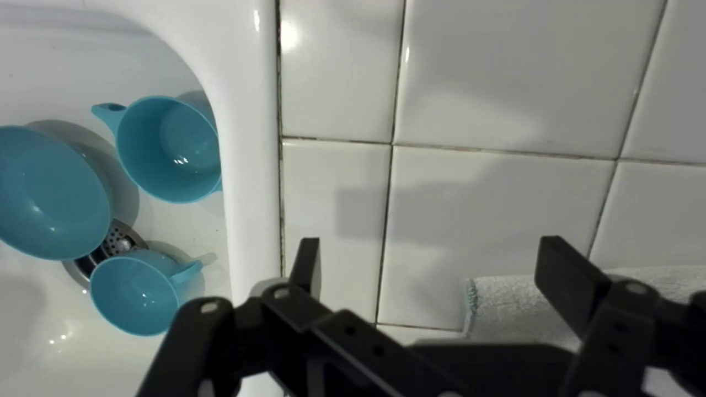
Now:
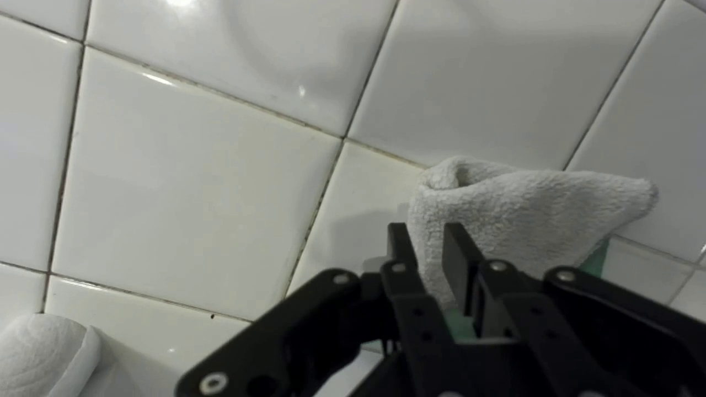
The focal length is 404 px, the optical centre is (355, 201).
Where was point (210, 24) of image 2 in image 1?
[488, 99]
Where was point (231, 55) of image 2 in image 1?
[508, 118]
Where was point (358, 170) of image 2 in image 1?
[635, 184]
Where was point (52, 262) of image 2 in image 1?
[378, 315]
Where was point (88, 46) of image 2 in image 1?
[395, 145]
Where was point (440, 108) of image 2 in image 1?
out of view
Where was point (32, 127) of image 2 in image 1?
[359, 216]
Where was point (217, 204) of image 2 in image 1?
[505, 243]
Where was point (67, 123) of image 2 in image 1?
[383, 207]
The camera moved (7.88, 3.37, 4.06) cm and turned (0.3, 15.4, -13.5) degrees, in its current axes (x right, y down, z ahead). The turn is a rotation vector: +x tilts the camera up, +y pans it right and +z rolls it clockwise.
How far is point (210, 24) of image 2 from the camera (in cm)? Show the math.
Same point in image 1: (488, 99)
Lens distortion: small
With the camera's turn undone = (488, 99) rotated by (-0.3, -15.4, 13.5) degrees = (394, 126)
Disparity in x = 394 − 210 = 184 px
Pixels from centre = 394 − 355 = 39 px
Depth = (focal length × move right − pixels from centre × move ahead) ÷ disparity = (404 × 7.88 − 39 × 4.06) ÷ 184 = (3183.52 − 158.34) ÷ 184 = 3025.18 ÷ 184 = 16.4 cm
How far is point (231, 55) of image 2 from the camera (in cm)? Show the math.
Same point in image 1: (508, 118)
Lens distortion: small
With the camera's turn undone = (508, 118) rotated by (-0.3, -15.4, 13.5) degrees = (407, 149)
Disparity in x = 407 − 231 = 176 px
Pixels from centre = 407 − 355 = 52 px
Depth = (focal length × move right − pixels from centre × move ahead) ÷ disparity = (404 × 7.88 − 52 × 4.06) ÷ 176 = (3183.52 − 211.12) ÷ 176 = 2972.4 ÷ 176 = 16.9 cm
